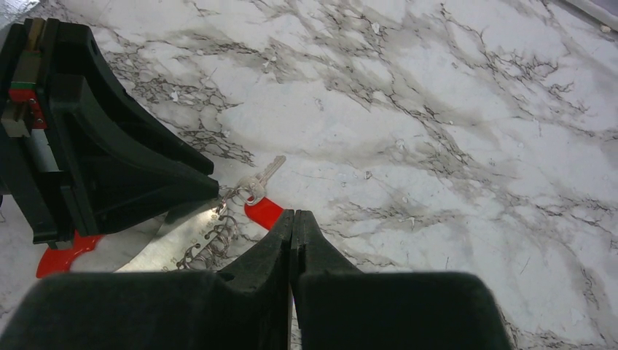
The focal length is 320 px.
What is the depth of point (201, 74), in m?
0.280
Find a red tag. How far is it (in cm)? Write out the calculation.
Location: (264, 211)
Opposite edges: (255, 221), (269, 200)
Apparent size = √((269 − 255)² + (221 − 200)²) = 25 px
Real size ≈ 2.1 cm
Distance from the camera = focal length × real size ÷ apparent size = 320 × 2.1 ÷ 25 = 26.9 cm
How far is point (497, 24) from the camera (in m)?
0.342
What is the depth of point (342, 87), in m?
0.300
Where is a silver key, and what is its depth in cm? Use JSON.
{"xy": [251, 184], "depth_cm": 27.2}
